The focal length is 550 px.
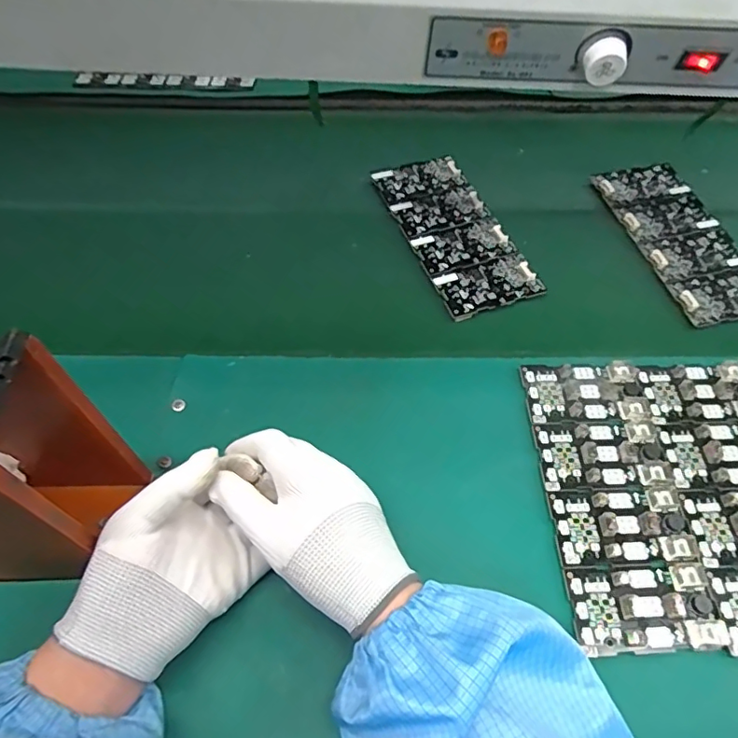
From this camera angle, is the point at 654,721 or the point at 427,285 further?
the point at 427,285

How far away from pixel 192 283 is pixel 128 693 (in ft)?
1.707

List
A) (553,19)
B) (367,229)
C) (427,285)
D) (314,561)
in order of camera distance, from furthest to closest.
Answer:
(367,229)
(427,285)
(553,19)
(314,561)

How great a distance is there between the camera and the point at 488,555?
386mm

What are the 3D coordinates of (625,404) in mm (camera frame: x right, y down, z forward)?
(212, 30, 448)

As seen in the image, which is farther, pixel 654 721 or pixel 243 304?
pixel 243 304

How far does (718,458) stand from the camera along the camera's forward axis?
0.414 m

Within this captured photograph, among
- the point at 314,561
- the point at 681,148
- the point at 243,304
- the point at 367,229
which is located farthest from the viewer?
the point at 243,304

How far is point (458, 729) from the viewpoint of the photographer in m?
0.252

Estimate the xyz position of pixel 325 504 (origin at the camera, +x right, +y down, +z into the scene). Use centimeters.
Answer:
(-2.6, 8.1, 32.3)

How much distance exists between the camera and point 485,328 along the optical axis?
512mm

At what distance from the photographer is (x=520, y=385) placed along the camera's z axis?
0.459m

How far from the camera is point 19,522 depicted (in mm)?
295

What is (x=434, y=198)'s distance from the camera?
619mm

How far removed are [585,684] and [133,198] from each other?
63.5cm

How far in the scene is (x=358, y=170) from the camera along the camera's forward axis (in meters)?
0.636

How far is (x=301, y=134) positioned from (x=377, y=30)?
291mm

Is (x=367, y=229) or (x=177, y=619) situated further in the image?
(x=367, y=229)

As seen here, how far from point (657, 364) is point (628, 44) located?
0.245 meters

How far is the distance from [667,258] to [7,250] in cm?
73.9

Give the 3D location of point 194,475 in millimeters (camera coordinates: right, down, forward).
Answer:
(-107, 66, 335)

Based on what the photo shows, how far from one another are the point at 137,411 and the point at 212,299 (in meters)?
0.296

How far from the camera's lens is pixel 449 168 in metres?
0.645
